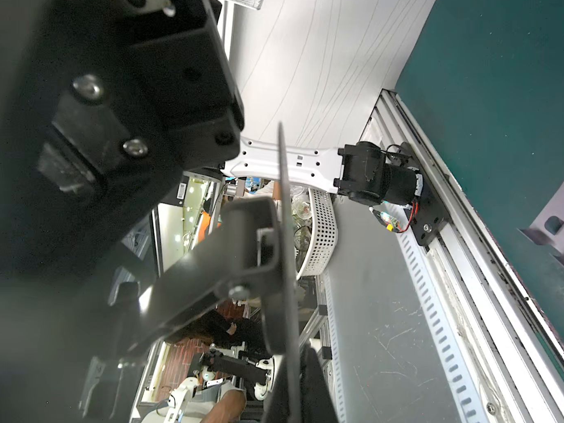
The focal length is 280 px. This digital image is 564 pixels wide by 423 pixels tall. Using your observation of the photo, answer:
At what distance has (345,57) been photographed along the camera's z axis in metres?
0.609

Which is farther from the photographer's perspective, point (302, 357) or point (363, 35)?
point (363, 35)

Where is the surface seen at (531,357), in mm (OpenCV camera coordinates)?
(244, 133, 258)

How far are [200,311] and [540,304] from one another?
1.090ft

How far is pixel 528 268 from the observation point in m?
0.275

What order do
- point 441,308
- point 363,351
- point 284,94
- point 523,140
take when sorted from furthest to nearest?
point 284,94, point 363,351, point 441,308, point 523,140

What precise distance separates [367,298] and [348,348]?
133mm

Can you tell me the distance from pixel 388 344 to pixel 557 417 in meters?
0.264

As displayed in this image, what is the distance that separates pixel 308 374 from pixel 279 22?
63.9 centimetres

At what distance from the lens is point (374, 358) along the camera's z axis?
0.518m

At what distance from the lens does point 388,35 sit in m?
0.571

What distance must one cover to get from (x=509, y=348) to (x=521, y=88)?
0.276m

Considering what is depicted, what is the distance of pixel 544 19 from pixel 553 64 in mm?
61

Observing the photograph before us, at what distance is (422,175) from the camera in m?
0.448

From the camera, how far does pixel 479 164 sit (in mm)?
356

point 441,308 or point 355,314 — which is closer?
point 441,308

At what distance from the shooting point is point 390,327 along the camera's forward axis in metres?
0.485

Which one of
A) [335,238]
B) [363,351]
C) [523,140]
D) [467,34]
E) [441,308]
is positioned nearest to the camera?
[523,140]

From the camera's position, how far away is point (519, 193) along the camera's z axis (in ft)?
0.971

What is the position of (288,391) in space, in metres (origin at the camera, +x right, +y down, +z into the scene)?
(0.002, 0.045, 0.074)

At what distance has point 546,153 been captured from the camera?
274mm

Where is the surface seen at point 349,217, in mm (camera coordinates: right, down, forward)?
(188, 14, 745)

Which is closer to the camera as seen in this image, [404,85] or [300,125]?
[404,85]
